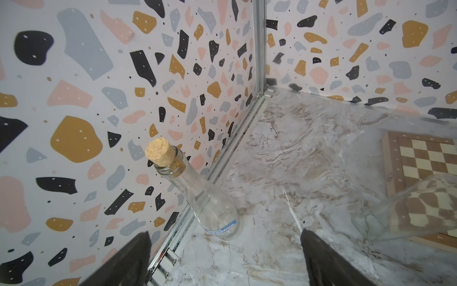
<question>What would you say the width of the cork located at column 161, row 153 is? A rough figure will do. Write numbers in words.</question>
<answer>Twenty-four millimetres.</answer>
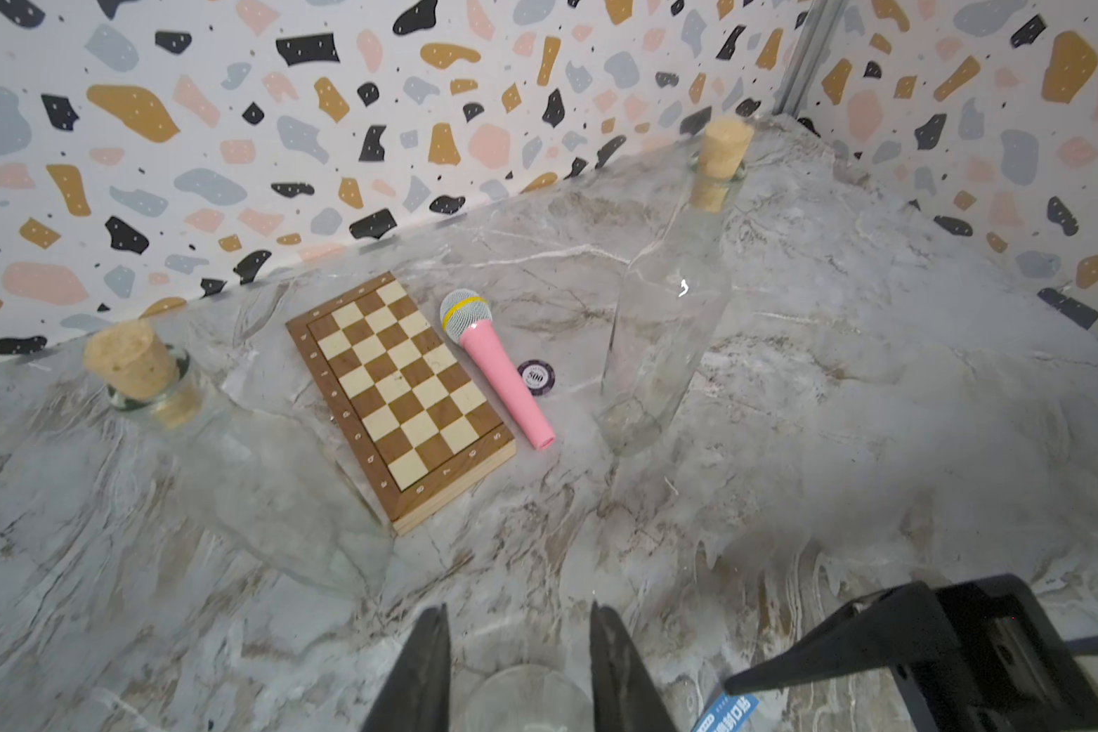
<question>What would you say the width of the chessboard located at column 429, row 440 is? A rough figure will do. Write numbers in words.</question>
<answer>One hundred seventeen millimetres.</answer>
